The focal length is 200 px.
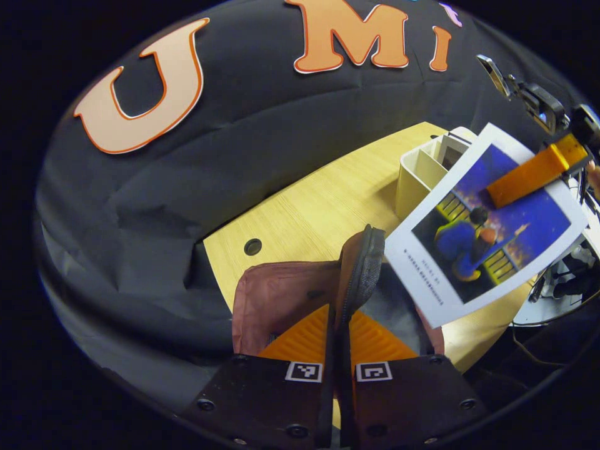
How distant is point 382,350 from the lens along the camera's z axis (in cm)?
7.5

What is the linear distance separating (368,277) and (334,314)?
38 millimetres

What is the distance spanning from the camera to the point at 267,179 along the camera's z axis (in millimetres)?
544

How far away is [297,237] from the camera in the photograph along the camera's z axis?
527mm

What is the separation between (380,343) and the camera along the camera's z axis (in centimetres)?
8.2

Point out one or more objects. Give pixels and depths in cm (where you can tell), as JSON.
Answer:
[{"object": "maroon schoolbag", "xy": [282, 294], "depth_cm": 35.5}, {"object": "blue-covered book", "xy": [485, 229]}]

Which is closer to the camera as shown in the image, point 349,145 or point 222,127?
point 222,127

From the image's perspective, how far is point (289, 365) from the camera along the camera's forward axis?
65mm

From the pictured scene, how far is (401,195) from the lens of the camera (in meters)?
0.42

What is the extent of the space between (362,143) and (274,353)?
0.74 meters

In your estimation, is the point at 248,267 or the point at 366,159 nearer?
the point at 248,267

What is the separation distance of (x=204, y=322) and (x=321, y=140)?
2.183ft

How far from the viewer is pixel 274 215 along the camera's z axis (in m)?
0.59

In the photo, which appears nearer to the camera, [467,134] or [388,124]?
[467,134]

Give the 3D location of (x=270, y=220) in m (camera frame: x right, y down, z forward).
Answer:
(-0.086, -0.014, 0.585)

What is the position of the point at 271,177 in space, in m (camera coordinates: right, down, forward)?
(-0.083, -0.150, 0.548)

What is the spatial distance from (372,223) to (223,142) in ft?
1.39

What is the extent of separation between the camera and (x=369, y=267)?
5.28 inches
